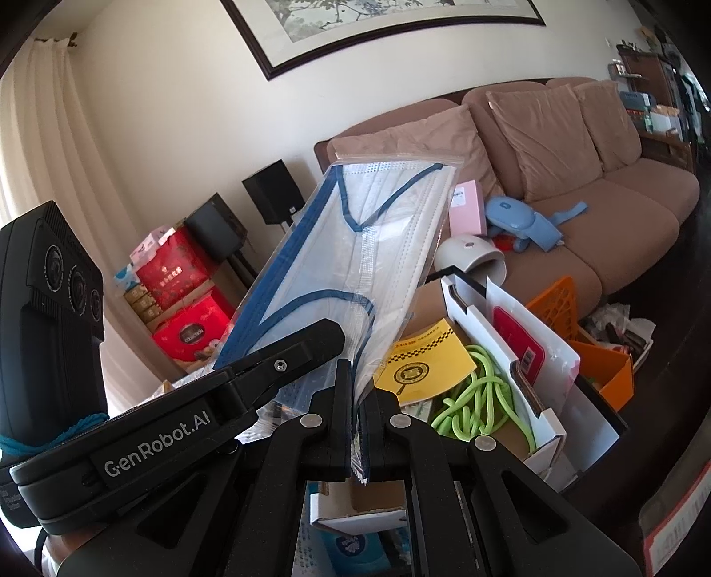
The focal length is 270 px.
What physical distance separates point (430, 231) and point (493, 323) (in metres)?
0.217

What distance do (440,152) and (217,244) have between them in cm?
86.8

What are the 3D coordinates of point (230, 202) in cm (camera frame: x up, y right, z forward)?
(42.4, -53.7, 112.1)

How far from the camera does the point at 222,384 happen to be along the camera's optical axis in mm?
74

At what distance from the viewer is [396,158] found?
171 mm

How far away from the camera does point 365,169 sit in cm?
18.0

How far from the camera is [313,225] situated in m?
0.170

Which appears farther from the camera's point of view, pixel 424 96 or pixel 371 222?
pixel 424 96

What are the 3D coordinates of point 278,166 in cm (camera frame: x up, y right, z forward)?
(48.7, -26.5, 93.3)

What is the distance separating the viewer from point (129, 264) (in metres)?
0.818

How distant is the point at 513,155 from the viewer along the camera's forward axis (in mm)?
847

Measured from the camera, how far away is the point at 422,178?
152 mm

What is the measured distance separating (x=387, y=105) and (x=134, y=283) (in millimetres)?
1295

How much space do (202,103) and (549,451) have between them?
1460mm

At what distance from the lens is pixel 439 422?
0.195m

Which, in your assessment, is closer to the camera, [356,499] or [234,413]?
[234,413]

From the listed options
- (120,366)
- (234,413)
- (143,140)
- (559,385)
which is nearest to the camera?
(234,413)
